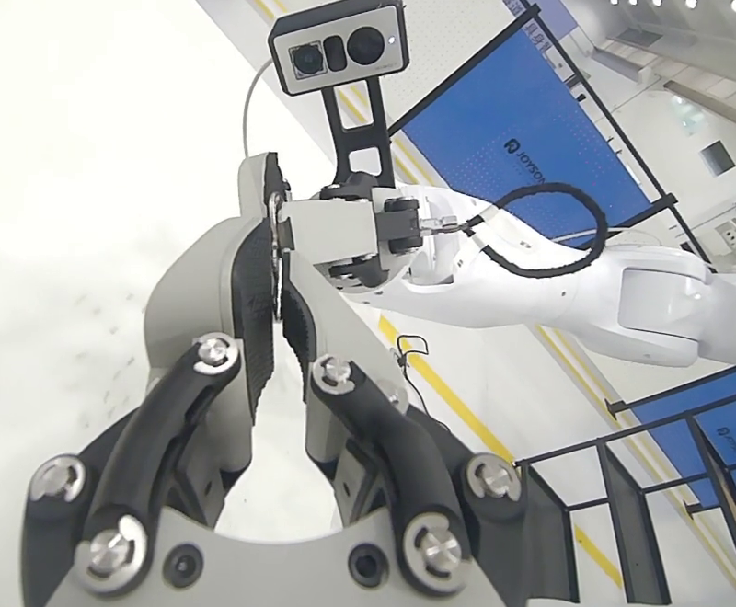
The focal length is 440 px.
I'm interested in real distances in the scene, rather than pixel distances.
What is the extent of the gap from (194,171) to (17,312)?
0.760 feet

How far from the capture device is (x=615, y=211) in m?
3.027

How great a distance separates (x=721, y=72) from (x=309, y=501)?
6262 millimetres

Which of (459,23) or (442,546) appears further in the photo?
(459,23)

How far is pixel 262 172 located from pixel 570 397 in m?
3.970

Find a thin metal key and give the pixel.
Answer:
(271, 220)

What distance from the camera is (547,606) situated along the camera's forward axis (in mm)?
423

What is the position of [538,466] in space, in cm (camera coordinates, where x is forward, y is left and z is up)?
(252.7, -87.6, -84.5)

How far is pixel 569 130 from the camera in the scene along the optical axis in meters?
2.791

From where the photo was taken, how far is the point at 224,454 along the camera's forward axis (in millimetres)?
94

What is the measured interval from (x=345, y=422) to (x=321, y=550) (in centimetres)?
2.7

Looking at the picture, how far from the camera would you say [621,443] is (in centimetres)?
401.5

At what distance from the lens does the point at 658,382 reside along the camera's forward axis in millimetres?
4092

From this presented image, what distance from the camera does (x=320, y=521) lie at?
373mm

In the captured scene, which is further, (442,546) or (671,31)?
(671,31)

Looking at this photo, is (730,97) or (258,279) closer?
(258,279)

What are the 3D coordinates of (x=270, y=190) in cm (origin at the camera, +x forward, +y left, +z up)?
(14.8, 3.4, 3.9)

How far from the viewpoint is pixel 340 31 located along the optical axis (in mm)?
198
